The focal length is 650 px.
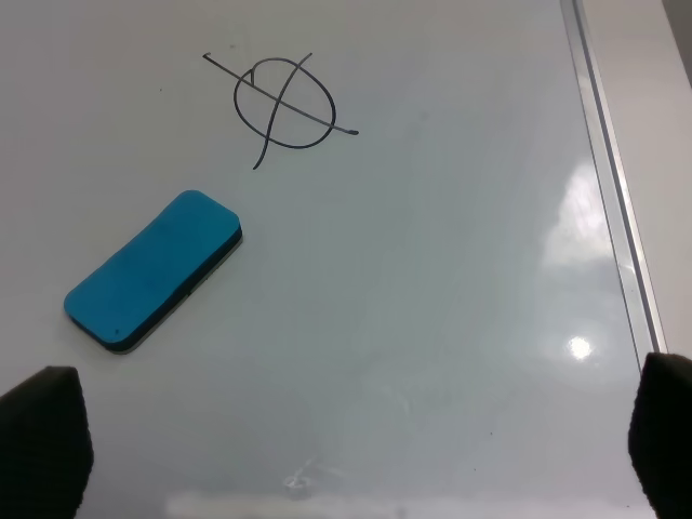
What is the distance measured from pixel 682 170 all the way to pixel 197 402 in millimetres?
357

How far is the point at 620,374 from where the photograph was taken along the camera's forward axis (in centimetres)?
36.9

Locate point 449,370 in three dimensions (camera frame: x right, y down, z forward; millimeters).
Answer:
(61, 61, 374)

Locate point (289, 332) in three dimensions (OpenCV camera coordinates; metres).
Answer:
(-0.033, 0.041, 0.391)

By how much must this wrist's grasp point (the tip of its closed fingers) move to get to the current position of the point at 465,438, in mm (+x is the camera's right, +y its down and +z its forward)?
(61, 63, 230)

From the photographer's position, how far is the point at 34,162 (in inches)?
18.36

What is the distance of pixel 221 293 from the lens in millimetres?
409

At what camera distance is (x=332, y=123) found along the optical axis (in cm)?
48.5

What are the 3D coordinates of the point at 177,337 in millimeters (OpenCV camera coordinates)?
(-99, 45, 391)

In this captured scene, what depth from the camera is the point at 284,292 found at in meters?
0.41

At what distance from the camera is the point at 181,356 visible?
38.4cm

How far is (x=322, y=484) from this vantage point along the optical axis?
337 millimetres

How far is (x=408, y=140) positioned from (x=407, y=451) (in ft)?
0.75

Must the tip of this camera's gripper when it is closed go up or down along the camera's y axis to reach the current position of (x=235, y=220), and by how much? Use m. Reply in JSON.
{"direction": "up", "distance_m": 0.059}

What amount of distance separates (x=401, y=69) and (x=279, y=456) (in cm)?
31.4

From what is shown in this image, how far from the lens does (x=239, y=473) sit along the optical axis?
34.3 centimetres

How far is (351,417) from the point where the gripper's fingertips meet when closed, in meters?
0.24

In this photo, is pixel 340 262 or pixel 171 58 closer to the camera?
pixel 340 262

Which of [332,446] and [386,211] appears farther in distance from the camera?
[386,211]

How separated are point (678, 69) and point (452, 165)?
0.21 metres

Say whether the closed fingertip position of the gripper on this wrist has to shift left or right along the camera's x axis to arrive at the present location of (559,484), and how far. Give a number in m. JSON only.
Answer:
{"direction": "right", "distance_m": 0.105}

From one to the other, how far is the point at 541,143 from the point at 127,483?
0.35 m

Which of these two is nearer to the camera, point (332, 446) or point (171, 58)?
point (332, 446)

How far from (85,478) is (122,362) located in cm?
27.7

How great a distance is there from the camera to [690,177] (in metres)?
0.45
